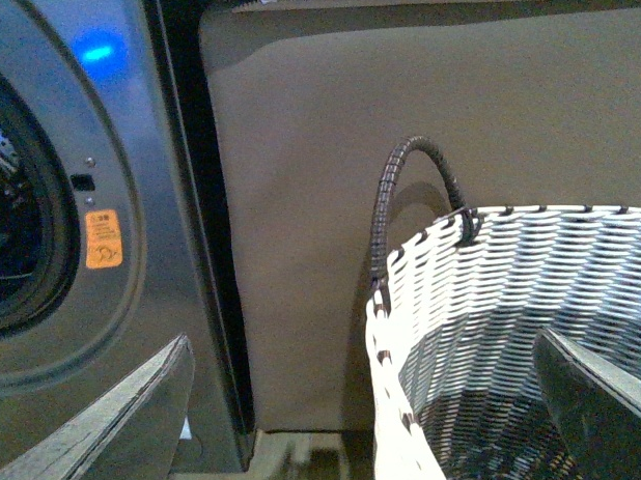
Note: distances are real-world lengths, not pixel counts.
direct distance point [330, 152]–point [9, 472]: 8.7 in
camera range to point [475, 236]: 11.8 in
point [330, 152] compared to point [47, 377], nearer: point [330, 152]
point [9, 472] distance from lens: 2.4 in
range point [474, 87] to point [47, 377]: 17.4 in
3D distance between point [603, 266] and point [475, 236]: 4.4 in
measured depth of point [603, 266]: 12.6 in
